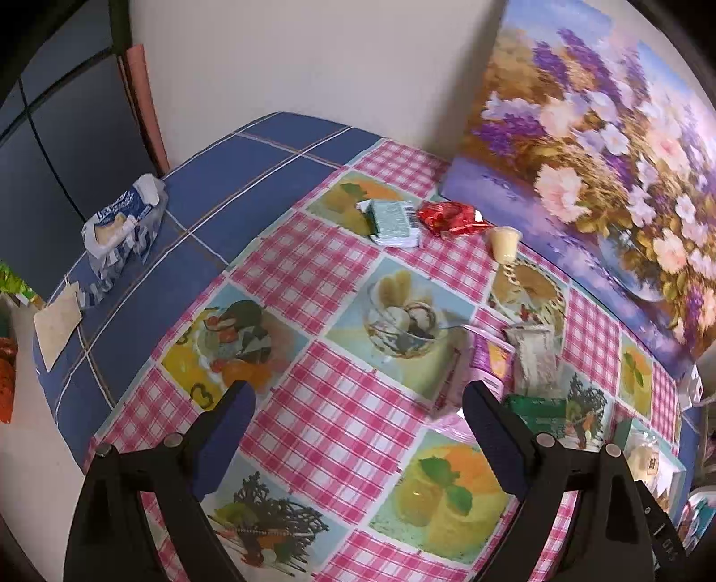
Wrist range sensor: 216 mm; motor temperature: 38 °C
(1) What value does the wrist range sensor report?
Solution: 216 mm
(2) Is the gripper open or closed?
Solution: The gripper is open.
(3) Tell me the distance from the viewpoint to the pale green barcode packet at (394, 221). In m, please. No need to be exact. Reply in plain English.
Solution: 0.29 m or so.
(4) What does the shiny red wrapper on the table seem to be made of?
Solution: It seems to be made of foil or shiny plastic film.
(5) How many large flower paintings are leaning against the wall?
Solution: There is one large flower painting.
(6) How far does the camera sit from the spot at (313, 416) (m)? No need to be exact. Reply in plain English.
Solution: That's 0.22 m.
